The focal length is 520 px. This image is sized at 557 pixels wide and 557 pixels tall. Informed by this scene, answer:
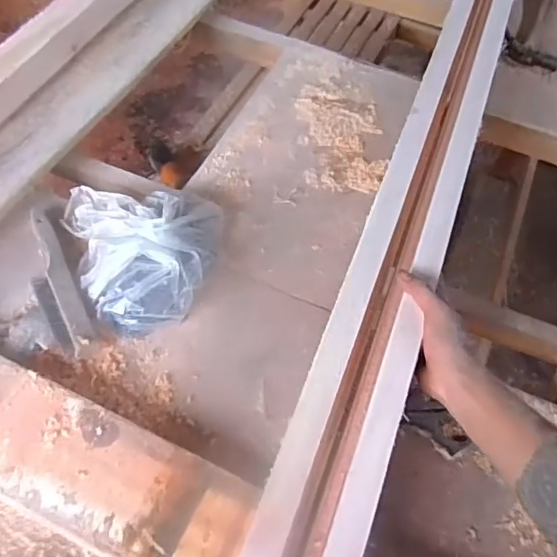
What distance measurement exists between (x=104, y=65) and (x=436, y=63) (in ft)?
1.776

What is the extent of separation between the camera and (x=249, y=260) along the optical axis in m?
0.738

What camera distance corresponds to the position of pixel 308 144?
86.4 centimetres

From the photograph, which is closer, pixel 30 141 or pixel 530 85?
pixel 30 141

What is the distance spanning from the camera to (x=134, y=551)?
0.508 meters

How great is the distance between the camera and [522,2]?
1.142m

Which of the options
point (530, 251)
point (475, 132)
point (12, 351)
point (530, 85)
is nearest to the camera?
point (12, 351)

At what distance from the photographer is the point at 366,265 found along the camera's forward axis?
23.38 inches

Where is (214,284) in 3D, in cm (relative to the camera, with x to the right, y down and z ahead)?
(-8.9, 0.8, 71.2)

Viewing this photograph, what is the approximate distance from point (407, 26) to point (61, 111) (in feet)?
4.125

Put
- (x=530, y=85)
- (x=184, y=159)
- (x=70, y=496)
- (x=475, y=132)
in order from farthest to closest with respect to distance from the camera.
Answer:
(x=184, y=159) > (x=530, y=85) > (x=475, y=132) > (x=70, y=496)

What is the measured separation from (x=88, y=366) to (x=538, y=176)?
156.7 cm

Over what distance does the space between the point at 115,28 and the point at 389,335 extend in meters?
0.743

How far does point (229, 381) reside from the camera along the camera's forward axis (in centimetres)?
63.9

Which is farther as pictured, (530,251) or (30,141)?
(530,251)

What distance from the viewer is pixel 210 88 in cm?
208.6

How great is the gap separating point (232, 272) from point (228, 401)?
7.27 inches

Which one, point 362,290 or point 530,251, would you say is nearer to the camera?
point 362,290

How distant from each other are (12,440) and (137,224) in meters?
0.293

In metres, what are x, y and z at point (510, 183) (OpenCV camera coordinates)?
(0.839, -0.343, 1.871)

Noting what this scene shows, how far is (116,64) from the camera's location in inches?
34.63

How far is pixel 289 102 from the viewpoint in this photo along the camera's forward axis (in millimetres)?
906

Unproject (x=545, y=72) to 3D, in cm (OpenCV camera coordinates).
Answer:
(53.3, -41.1, 103.1)
